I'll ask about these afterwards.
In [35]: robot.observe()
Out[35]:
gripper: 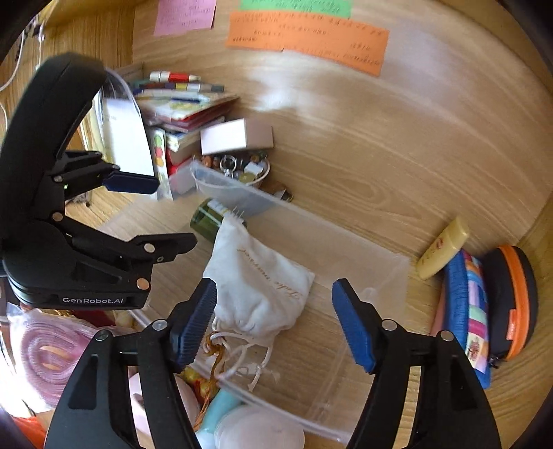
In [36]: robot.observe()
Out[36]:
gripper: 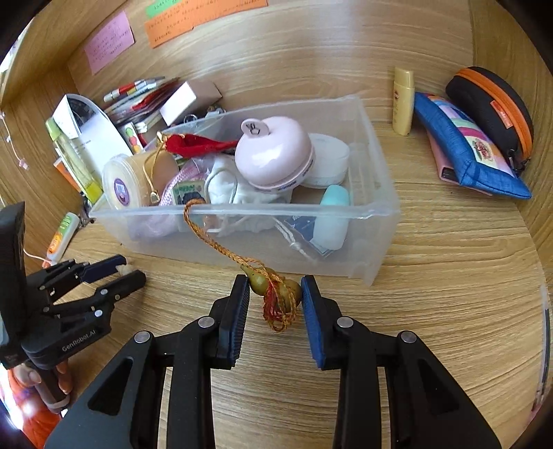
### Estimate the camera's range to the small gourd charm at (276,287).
around 10.8 centimetres

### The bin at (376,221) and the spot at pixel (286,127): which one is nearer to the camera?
the bin at (376,221)

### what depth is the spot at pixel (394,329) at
around 11.4 centimetres

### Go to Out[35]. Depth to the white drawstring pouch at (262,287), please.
around 15.7 centimetres

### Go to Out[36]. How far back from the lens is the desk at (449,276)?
around 12.2 centimetres

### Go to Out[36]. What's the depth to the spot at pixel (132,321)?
around 15.6 centimetres

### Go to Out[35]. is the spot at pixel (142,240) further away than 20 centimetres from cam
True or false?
false

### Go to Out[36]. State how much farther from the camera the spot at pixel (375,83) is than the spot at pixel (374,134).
around 11.6 centimetres

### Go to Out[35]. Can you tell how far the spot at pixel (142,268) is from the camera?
around 10.1 centimetres

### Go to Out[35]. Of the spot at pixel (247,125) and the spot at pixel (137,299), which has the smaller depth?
the spot at pixel (137,299)

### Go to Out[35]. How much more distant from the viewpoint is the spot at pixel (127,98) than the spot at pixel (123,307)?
around 9.0 centimetres

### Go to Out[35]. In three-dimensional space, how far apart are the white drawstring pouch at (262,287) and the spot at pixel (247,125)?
around 17.8 centimetres

